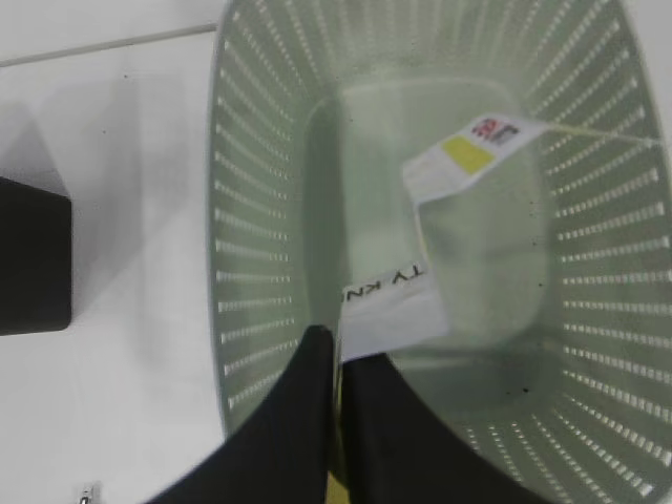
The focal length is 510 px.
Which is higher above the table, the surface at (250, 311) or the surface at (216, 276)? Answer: the surface at (216, 276)
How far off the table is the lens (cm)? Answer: roughly 26.2 cm
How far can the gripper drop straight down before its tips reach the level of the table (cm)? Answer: roughly 14.0 cm
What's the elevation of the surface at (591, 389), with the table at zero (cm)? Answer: roughly 2.6 cm
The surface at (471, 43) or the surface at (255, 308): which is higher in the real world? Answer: the surface at (255, 308)
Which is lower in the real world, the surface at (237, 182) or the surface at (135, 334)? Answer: the surface at (135, 334)
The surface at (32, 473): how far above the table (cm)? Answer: roughly 0.0 cm
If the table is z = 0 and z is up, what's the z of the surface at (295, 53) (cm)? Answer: roughly 4.2 cm
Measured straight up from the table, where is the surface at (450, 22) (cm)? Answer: roughly 3.3 cm
